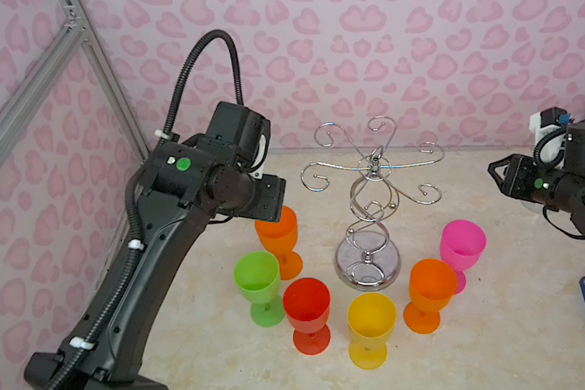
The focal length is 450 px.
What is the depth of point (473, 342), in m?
0.897
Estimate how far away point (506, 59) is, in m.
1.059
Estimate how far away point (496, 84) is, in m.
1.113
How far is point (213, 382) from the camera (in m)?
0.847
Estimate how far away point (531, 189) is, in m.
0.677
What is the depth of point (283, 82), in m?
1.101
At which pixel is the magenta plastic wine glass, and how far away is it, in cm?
(462, 243), 89.7 cm
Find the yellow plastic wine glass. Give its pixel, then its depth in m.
(372, 316), 0.814 m
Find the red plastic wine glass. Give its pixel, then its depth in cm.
(310, 303), 79.5 cm
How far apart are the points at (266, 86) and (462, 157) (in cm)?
55.3
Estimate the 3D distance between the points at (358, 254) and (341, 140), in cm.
37.9
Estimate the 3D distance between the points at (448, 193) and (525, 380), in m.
0.460
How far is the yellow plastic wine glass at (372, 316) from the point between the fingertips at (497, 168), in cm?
34.4
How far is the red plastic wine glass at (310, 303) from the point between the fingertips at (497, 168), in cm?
40.3
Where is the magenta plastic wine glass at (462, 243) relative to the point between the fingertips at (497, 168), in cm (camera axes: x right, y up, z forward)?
-3.0, -14.4, 11.3
